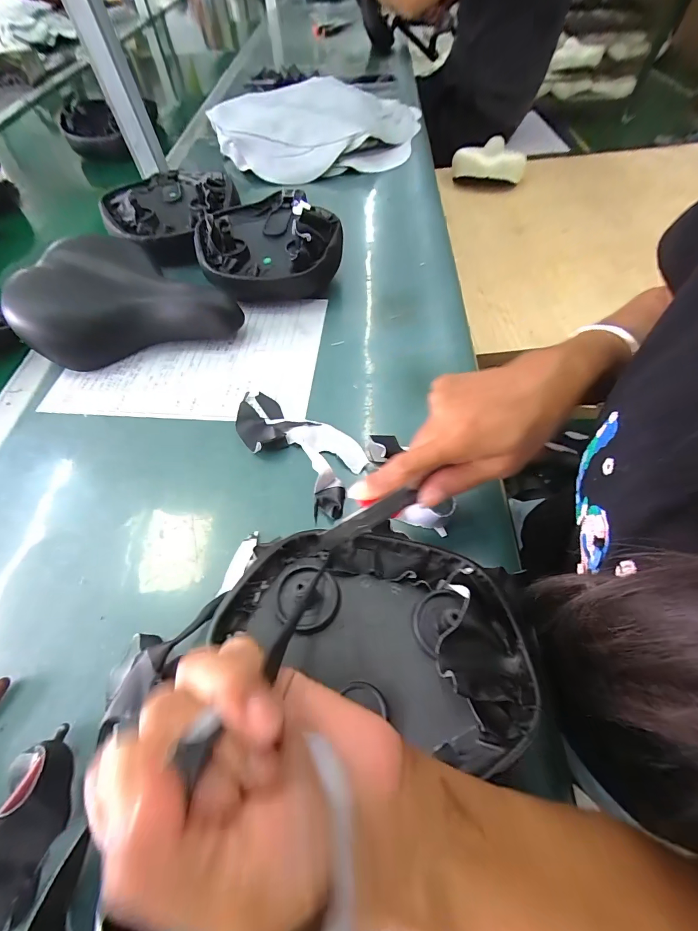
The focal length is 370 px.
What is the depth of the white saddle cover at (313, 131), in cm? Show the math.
Opposite edges: (218, 144), (420, 111)
Physical span ≈ 40.0 cm
Span in pixels = sqrt((420 - 218)^2 + (144 - 111)^2) = 205 px
Distance from the camera = focal length * physical span / span in pixels = 370 * 40.0 / 205 = 72.2 cm
